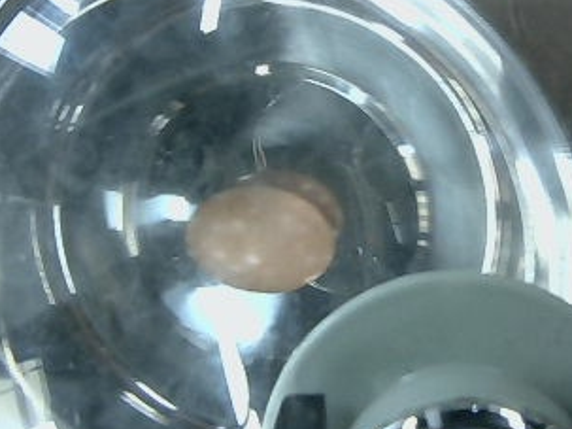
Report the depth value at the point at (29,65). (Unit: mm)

209 millimetres

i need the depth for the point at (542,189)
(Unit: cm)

28.3 centimetres

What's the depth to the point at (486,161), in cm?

28.4 centimetres

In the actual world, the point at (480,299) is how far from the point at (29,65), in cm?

11.8 centimetres

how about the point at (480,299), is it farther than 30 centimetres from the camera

nope

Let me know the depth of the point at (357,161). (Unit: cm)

29.6 centimetres

